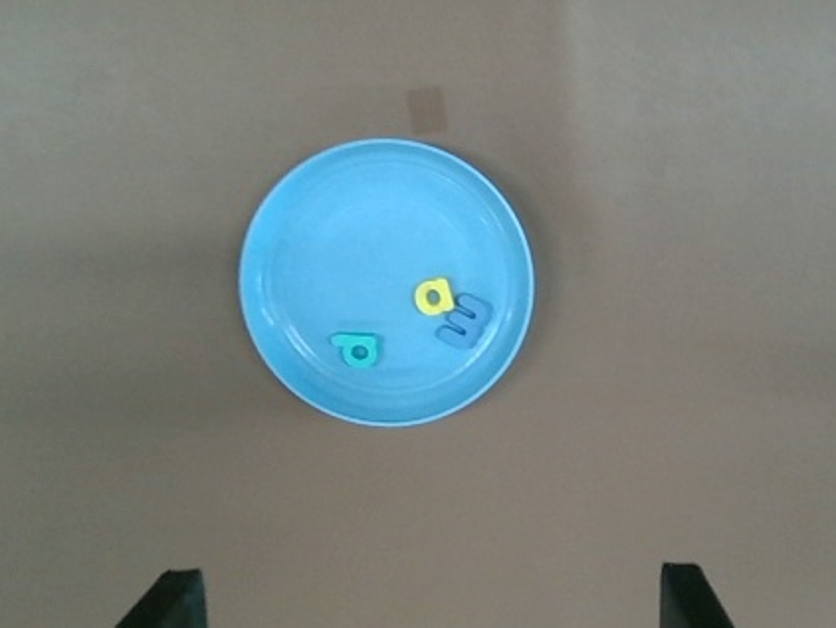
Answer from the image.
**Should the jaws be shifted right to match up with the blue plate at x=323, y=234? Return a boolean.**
false

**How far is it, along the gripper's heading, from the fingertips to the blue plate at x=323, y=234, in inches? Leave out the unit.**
14.7

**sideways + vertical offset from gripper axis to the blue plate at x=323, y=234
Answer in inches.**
4.0 left / 2.7 up

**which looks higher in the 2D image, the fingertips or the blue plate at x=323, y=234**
the blue plate at x=323, y=234

